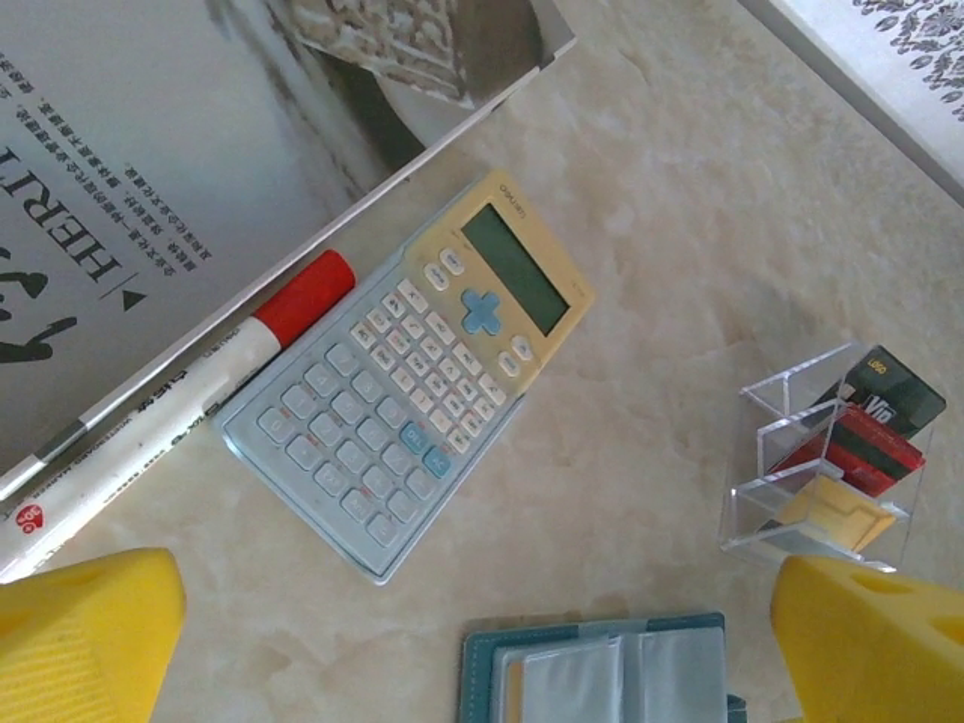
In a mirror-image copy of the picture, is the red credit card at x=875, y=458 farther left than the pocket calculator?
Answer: yes
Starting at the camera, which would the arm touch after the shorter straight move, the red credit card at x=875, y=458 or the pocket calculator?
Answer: the pocket calculator
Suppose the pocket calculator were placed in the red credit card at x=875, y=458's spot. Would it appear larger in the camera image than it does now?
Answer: no
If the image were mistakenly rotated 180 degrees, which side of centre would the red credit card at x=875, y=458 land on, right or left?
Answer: left
